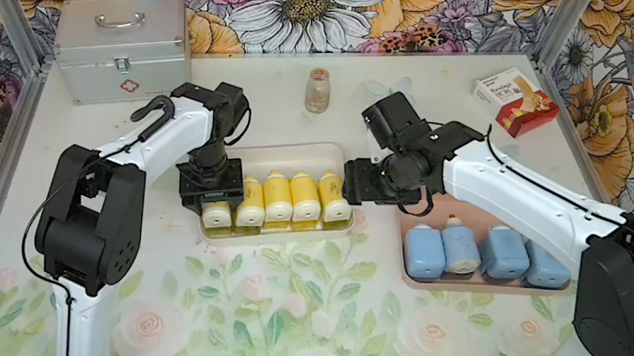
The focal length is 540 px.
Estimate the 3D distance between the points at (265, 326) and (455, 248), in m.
0.328
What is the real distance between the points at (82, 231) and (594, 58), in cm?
104.7
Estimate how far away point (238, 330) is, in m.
0.851
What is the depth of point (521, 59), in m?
1.260
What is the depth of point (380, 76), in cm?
121.6
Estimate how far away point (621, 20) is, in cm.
101.7
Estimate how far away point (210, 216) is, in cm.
89.2
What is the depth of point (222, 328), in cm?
85.2
